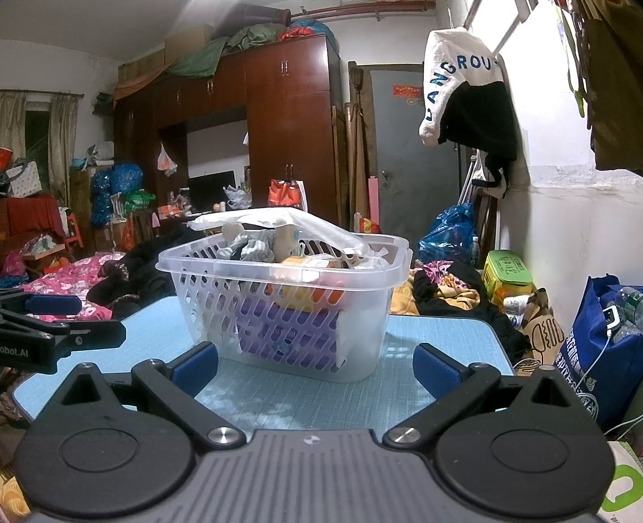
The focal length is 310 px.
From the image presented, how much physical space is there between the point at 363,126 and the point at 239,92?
120.2cm

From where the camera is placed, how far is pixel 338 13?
95.91 inches

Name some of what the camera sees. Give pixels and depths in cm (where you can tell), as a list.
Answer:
- bench (436,339)
- full basket (279,302): 29.6 cm

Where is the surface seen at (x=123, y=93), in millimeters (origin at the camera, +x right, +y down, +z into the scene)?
(-2351, -2035, 2716)

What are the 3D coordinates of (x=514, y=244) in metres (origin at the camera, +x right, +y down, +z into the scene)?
(0.909, -0.088, 1.246)

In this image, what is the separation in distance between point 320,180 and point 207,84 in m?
1.522

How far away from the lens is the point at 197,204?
3083mm

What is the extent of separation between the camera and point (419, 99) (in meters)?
2.413

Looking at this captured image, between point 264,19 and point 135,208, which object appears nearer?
point 264,19

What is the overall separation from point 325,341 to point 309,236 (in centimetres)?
13.1

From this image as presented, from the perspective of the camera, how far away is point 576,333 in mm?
486

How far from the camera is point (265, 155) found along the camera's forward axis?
2.586 metres

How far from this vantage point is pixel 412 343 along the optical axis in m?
0.383

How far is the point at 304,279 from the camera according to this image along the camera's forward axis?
0.875 feet

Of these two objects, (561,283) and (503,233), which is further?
(503,233)

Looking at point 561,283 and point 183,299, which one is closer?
point 183,299

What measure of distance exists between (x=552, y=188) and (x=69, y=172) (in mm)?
4280

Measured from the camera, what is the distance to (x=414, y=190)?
103.77 inches
